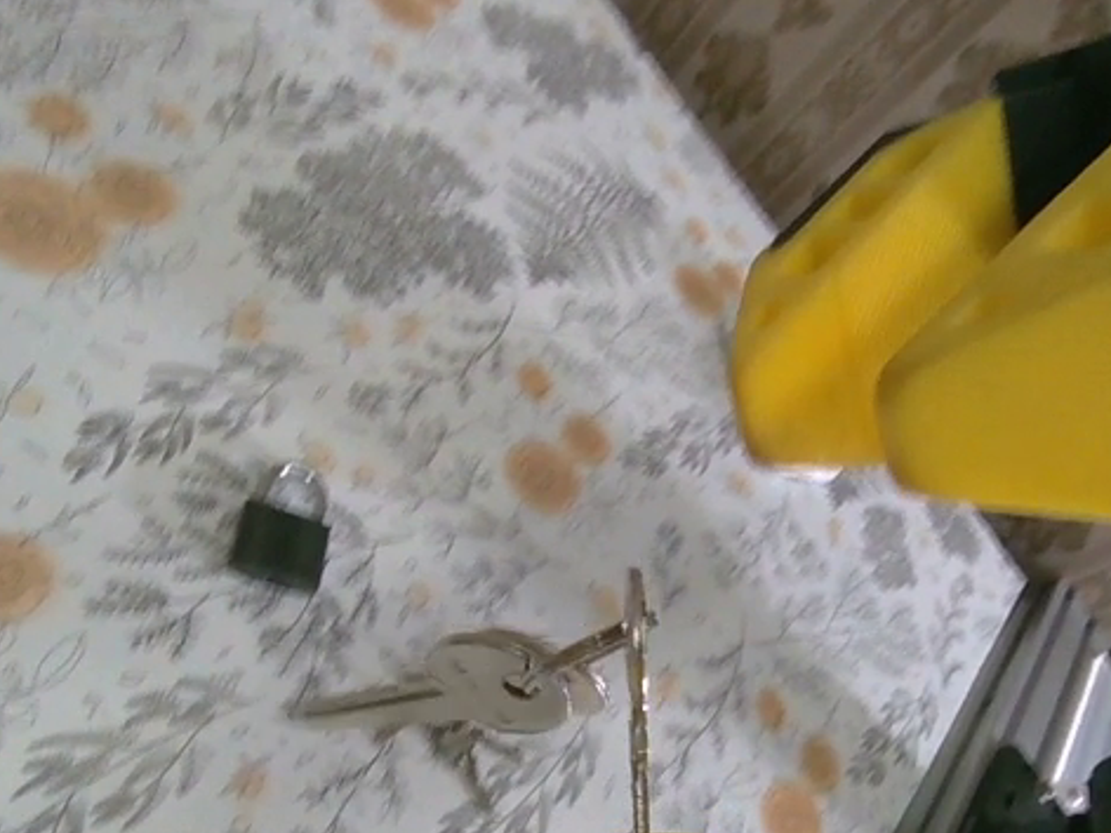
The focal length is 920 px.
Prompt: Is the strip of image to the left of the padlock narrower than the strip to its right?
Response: yes

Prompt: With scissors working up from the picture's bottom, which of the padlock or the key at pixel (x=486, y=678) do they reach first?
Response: the key

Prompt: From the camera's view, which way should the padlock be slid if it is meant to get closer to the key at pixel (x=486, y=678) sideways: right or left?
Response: right

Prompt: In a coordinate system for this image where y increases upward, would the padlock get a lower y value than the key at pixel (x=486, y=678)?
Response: no

